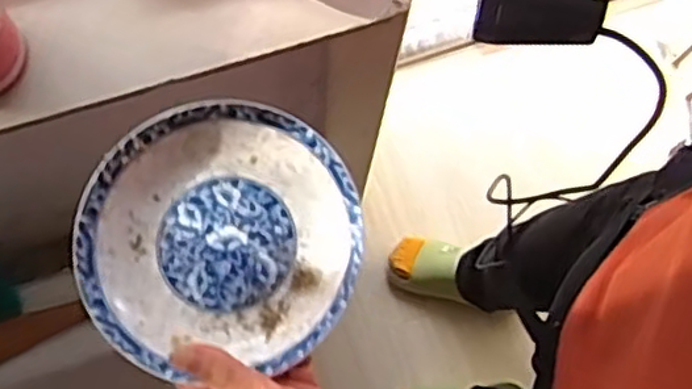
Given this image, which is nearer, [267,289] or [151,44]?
[267,289]

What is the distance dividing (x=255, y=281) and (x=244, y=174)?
0.06 metres

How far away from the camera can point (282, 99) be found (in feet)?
2.12

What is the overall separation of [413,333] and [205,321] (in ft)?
3.11

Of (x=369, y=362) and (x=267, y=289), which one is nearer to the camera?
(x=267, y=289)

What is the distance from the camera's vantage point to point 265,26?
0.53 metres

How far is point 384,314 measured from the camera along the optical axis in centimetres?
134.8

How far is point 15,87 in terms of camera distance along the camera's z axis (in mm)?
514

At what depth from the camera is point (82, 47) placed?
52.8 centimetres

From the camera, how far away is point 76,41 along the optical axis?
1.730 ft

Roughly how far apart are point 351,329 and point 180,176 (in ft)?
3.01

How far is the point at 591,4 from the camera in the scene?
1.379 ft

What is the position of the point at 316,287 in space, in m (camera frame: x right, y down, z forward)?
(-0.016, 0.052, 0.439)

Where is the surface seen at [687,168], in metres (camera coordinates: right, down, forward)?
(0.244, -0.018, 0.555)

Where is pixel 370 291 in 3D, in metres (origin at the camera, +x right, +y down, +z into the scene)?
(0.042, 0.166, 1.347)

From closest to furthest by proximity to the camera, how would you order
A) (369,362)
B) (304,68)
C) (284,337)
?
1. (284,337)
2. (304,68)
3. (369,362)

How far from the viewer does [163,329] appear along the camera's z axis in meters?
0.43

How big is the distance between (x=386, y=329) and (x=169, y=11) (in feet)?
2.97

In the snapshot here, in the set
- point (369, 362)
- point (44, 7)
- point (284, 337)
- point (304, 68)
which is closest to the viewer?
point (284, 337)

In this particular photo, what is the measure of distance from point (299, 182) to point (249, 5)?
0.489 feet

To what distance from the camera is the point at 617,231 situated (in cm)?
56.2

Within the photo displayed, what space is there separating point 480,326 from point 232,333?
974 millimetres

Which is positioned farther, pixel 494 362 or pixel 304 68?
pixel 494 362
